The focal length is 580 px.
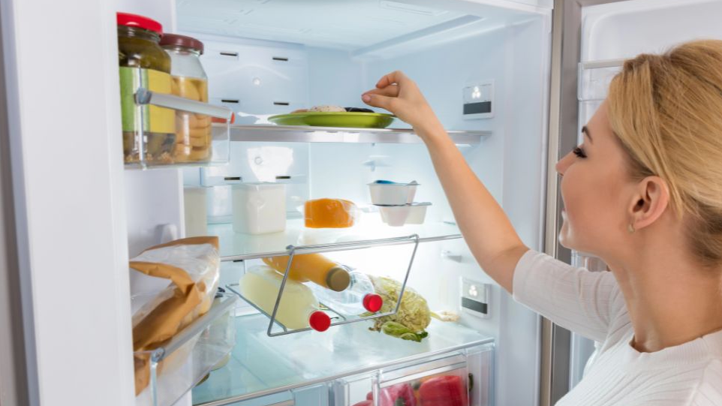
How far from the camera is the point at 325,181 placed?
5.51 feet

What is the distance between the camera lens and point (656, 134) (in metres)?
0.75

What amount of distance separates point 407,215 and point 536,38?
0.51 metres

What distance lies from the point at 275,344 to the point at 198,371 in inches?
26.7

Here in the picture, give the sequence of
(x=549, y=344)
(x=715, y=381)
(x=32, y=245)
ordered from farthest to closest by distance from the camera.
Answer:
1. (x=549, y=344)
2. (x=715, y=381)
3. (x=32, y=245)

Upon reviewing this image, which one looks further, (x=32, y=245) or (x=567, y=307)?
(x=567, y=307)

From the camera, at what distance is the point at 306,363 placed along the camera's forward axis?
4.43ft

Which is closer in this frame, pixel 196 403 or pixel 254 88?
pixel 196 403

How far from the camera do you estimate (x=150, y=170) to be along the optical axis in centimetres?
89

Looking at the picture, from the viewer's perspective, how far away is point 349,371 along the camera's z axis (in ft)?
4.22

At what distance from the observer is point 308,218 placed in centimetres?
140

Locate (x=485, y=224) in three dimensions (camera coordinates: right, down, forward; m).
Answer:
(0.26, 0.05, 1.18)

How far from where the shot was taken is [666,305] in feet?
2.64

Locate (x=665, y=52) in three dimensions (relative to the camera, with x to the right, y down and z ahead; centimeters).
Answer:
(45, -22, 83)

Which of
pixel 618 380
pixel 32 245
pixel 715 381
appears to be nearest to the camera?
pixel 32 245

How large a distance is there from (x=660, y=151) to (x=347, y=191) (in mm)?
1049

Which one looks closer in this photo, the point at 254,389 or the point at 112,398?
the point at 112,398

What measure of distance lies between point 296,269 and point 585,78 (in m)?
0.78

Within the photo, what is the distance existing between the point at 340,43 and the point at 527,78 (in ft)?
1.83

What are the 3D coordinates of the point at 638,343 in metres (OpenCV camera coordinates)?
(0.44, 0.22, 0.88)

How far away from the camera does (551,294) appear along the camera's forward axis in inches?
43.6

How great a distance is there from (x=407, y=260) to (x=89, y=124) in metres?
1.30

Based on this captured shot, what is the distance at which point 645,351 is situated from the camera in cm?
86
